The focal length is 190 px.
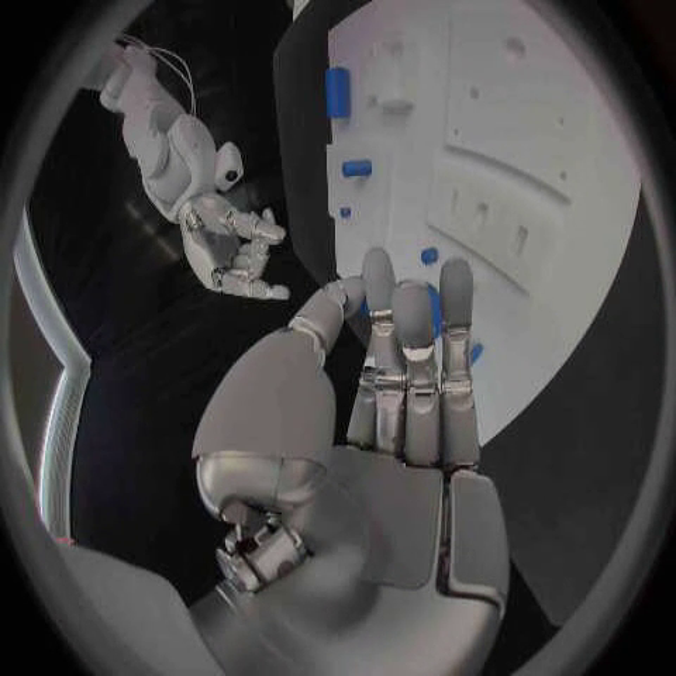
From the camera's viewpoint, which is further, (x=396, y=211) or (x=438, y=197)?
(x=396, y=211)

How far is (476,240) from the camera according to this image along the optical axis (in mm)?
131

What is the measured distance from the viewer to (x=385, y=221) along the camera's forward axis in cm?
22.7

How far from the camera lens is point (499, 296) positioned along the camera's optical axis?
13.5 cm

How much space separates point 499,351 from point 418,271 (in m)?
0.115

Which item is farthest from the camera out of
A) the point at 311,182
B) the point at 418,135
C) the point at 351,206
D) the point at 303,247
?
the point at 303,247

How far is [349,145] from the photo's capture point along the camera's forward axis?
0.700ft

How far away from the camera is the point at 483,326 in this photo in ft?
0.525

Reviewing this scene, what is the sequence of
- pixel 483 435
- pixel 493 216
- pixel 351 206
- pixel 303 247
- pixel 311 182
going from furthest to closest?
pixel 303 247, pixel 311 182, pixel 351 206, pixel 483 435, pixel 493 216

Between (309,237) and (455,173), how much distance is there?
468 millimetres

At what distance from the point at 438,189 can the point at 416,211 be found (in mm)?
39

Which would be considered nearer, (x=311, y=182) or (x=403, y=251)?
(x=403, y=251)

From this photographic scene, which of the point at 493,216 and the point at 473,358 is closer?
the point at 493,216

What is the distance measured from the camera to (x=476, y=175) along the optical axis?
4.37 inches

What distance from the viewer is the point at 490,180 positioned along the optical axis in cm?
10.3

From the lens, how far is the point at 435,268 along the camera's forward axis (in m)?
0.191

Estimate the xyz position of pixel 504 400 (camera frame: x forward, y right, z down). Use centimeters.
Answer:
(15.7, 17.3, 5.4)

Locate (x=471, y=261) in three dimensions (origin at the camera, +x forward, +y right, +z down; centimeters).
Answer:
(15.0, 12.0, -5.6)

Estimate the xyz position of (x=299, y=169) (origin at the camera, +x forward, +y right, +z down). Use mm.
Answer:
(425, -111, -350)

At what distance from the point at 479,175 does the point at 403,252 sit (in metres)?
0.124

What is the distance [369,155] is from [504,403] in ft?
0.900

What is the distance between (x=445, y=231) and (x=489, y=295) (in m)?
0.062

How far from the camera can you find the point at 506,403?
156 mm
